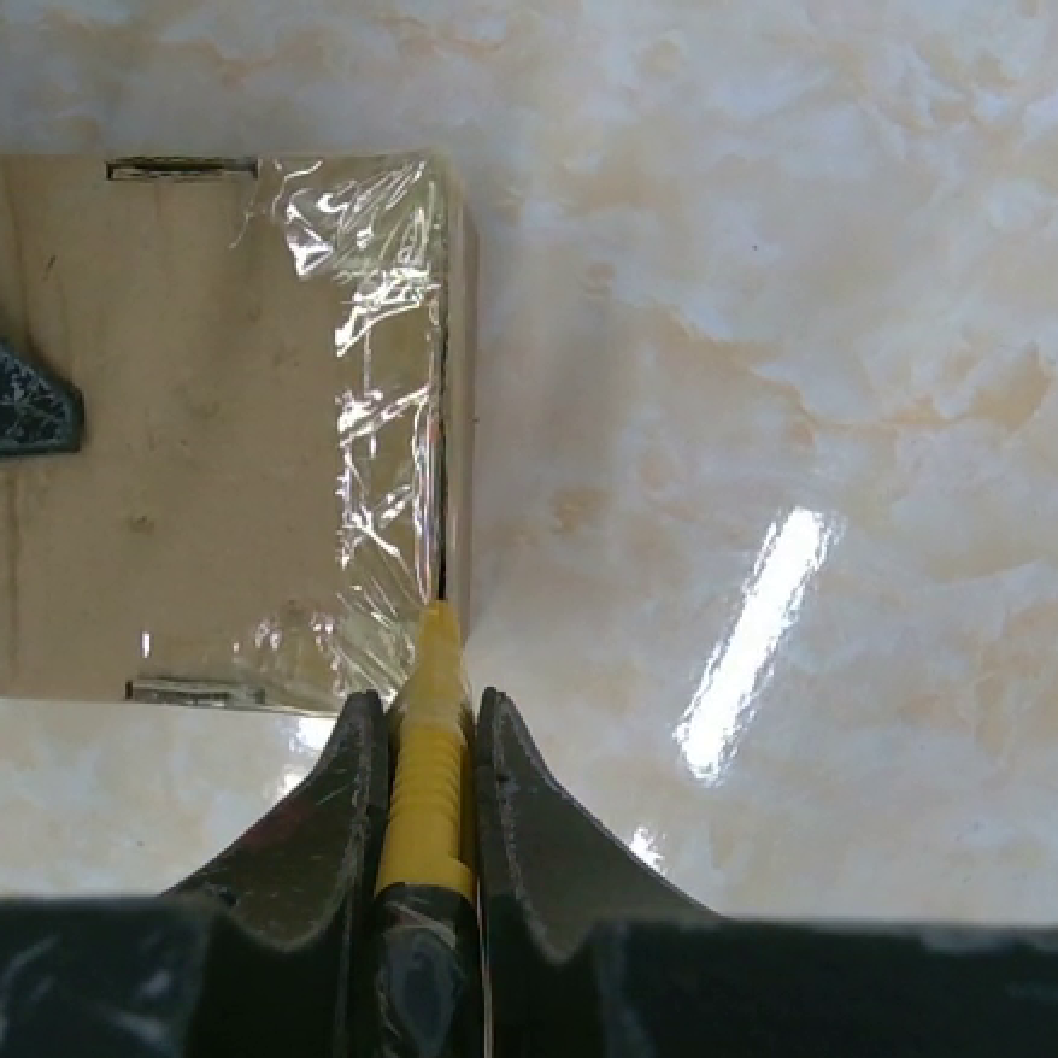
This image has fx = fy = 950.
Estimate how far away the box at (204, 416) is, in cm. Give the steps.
True span ≈ 10.8 cm
Endpoints: (203, 161), (206, 703)
Apparent span = sqrt((206 - 203)^2 + (703 - 161)^2) = 542 px
Depth = focal length * true span / apparent span = 950 * 10.8 / 542 = 18.9 cm
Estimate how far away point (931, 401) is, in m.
0.236
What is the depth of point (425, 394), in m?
0.186
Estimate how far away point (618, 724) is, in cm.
25.8
